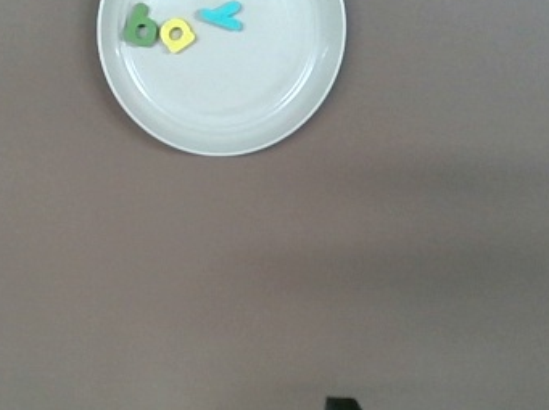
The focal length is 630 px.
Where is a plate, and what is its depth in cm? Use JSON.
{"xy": [235, 92], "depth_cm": 52.8}
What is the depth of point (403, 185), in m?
0.55
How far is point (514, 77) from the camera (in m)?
0.53
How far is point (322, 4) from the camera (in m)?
0.50
